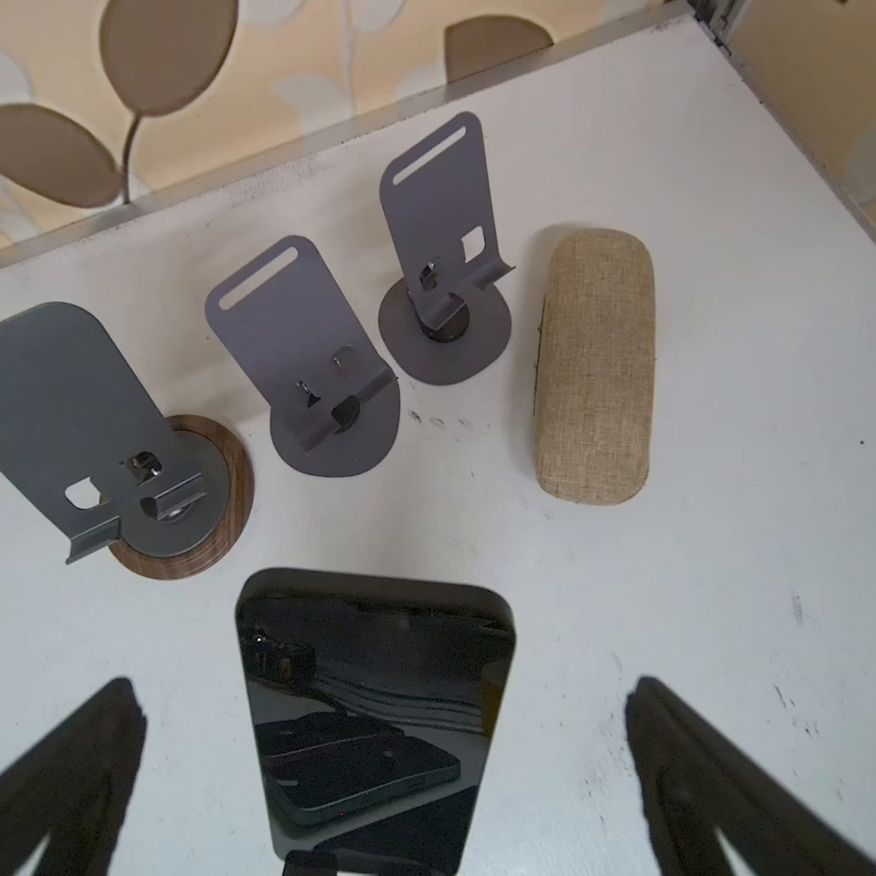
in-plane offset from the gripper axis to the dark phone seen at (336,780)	left by 1.5cm, down by 7.9cm
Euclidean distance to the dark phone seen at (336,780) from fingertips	8.7cm
